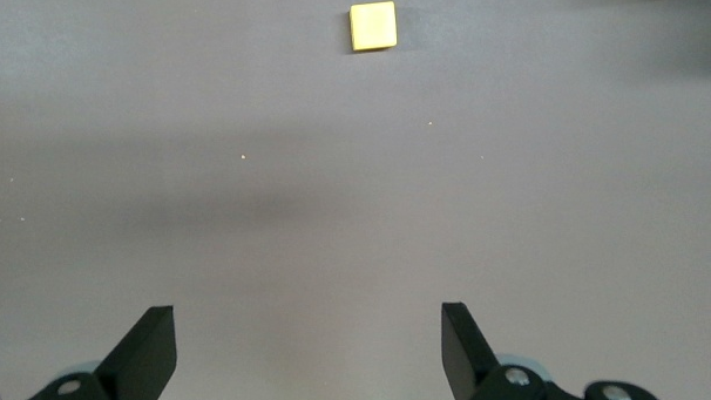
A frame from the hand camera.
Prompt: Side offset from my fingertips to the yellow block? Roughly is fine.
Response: right 54 mm

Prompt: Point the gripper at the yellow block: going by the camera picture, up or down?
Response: up

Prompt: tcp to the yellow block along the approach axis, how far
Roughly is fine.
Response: roughly 372 mm

